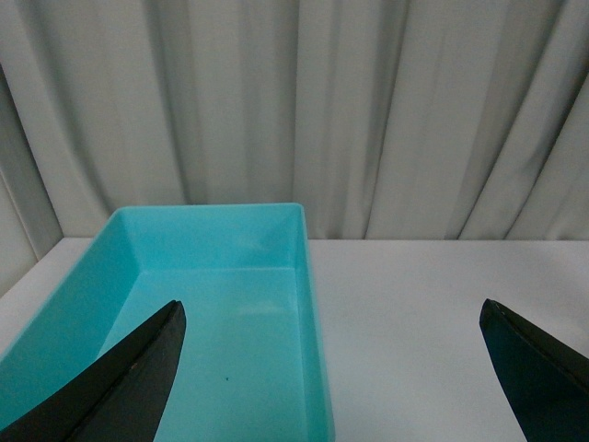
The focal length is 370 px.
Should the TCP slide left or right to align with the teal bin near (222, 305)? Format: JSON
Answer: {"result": "left"}
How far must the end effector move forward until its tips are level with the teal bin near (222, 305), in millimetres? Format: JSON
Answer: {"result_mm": 268}
